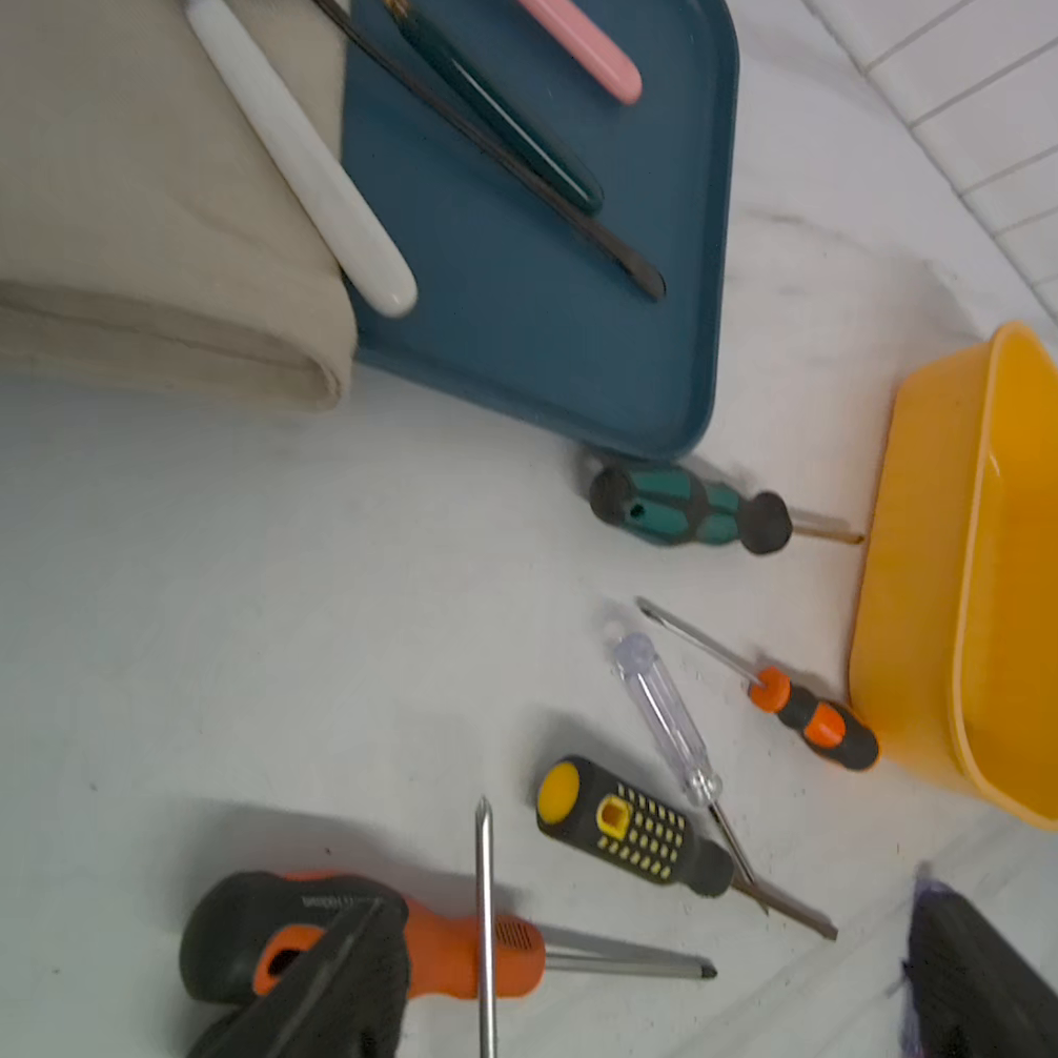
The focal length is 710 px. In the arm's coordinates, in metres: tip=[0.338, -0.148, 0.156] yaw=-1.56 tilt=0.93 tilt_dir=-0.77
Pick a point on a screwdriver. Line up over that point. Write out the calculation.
Screwdriver: at (830, 727)
Spot straight below the gripper: (294, 771)
Offset right in the picture ~ 0.227 m
Offset up in the picture ~ -0.006 m, ignoring height (the point only appears above the landing spot because of the viewpoint)
Picture right, in the arm's axes = (cos(yaw), sin(yaw)) = (cos(-1.56), sin(-1.56)) = (0.011, -1.000)
Picture up, in the arm's axes = (-sin(yaw), cos(yaw)) = (1.000, 0.011)
Move = offset right * picture right + offset up * picture up = 0.227 * (0.011, -1.000) + (-0.006) * (1.000, 0.011) = (-0.004, -0.227) m
Target = tip + move = (0.338, -0.148) + (-0.004, -0.227) = (0.334, -0.375) m
Distance to move = sqrt((-0.004)**2 + (-0.227)**2) = 0.227 m
Lined up before the move (within 0.02 m)? 0.227 >= 0.02, so no
